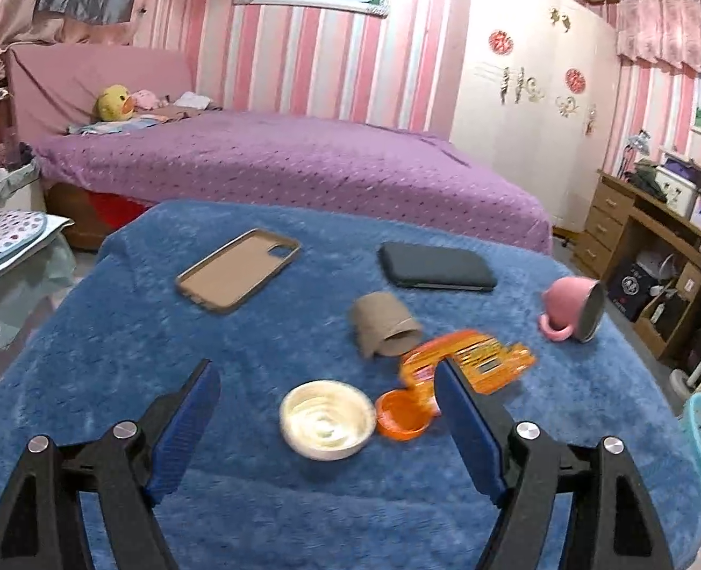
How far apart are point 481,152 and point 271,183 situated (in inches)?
74.23

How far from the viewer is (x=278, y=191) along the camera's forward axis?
0.982 m

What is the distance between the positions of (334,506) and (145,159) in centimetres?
115.1

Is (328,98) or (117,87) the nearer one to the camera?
(117,87)

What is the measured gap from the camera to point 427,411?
0.222 metres

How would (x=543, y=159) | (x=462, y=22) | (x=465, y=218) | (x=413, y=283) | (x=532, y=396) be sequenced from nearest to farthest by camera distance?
(x=532, y=396), (x=413, y=283), (x=465, y=218), (x=462, y=22), (x=543, y=159)

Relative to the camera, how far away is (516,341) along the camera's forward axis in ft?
1.101

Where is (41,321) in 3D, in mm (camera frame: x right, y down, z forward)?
(-645, 82, 469)

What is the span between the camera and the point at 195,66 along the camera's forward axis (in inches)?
89.34

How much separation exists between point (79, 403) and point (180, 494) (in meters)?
0.108

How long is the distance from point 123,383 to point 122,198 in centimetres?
106.5

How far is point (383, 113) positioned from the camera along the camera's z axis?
262.2 centimetres

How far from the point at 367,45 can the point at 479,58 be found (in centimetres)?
98.4

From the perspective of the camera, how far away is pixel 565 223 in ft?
8.218

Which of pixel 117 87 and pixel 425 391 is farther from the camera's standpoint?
pixel 117 87

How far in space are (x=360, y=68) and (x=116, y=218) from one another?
7.666ft

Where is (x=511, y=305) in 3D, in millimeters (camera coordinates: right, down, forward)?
(210, 27, 397)

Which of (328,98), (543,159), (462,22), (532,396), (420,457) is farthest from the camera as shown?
(328,98)

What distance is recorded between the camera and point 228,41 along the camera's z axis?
2179 mm

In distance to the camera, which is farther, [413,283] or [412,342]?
[413,283]

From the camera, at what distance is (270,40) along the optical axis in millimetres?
2214

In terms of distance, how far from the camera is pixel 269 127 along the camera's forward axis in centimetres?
153.1

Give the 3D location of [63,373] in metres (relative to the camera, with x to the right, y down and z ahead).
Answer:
(-0.223, 0.072, 0.182)
